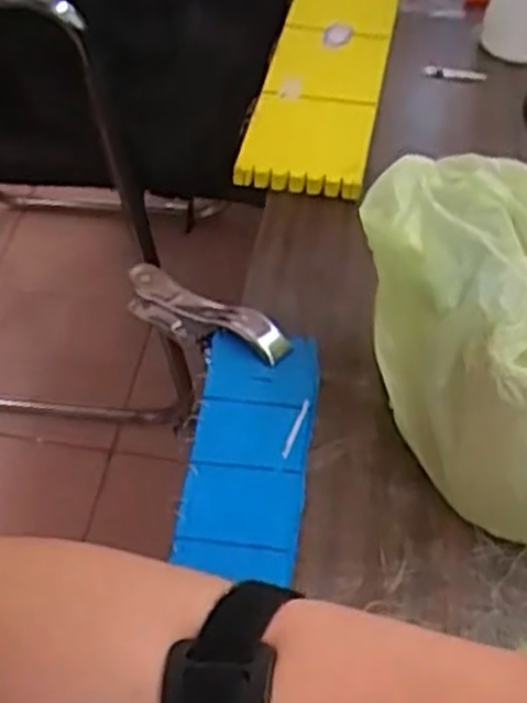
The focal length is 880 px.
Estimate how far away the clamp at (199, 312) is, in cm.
49.2
